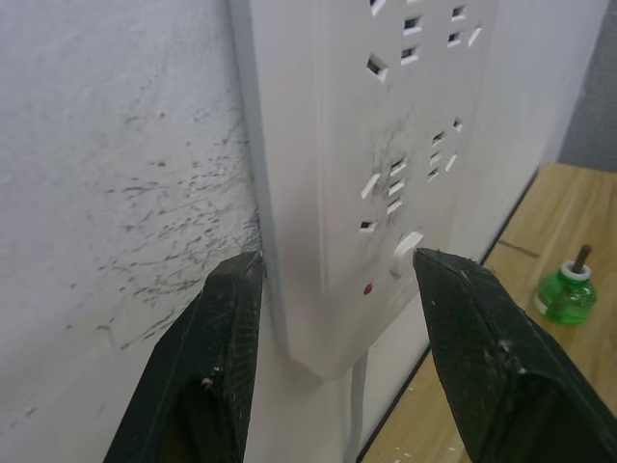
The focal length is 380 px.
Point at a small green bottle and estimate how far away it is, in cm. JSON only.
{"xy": [567, 294], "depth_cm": 33.8}
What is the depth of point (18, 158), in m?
0.065
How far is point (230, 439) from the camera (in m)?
0.064
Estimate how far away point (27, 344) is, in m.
0.077
